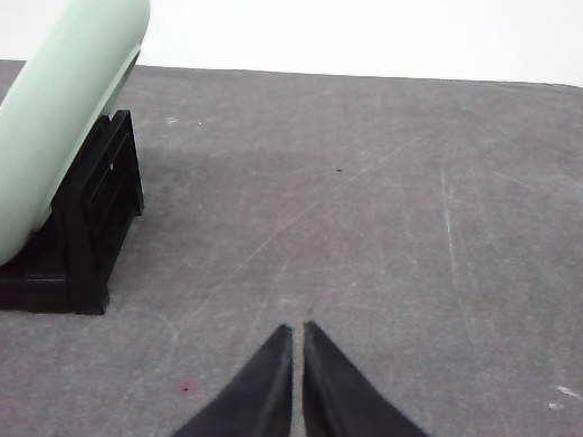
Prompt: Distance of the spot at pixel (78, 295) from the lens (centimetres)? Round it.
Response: 28 centimeters

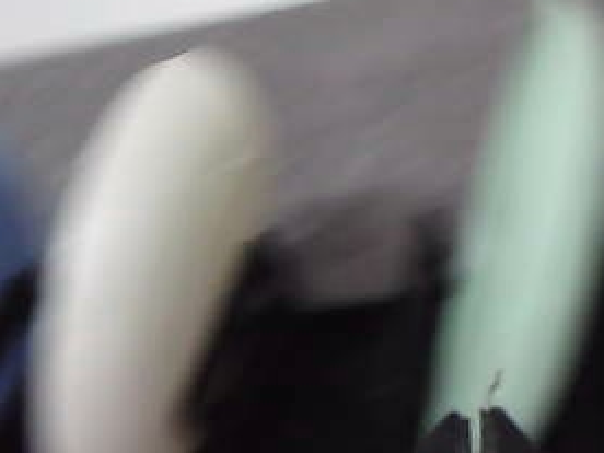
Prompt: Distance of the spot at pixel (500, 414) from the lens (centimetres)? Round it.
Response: 12 centimeters

